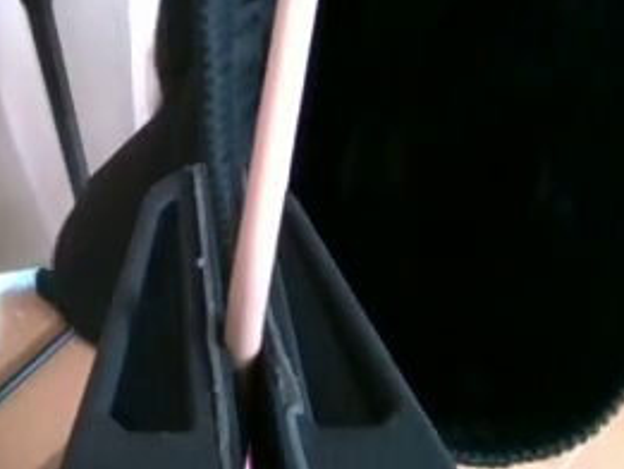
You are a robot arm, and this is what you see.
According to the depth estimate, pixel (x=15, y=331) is 1.24 m from the camera.
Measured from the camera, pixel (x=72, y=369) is 1.21 m away.
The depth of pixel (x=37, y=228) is 1.17 m.
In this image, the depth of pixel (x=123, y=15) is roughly 1.01 m.
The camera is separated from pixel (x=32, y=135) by 1.03 m.
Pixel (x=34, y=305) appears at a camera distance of 1.27 m.
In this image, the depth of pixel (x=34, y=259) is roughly 1.24 m.
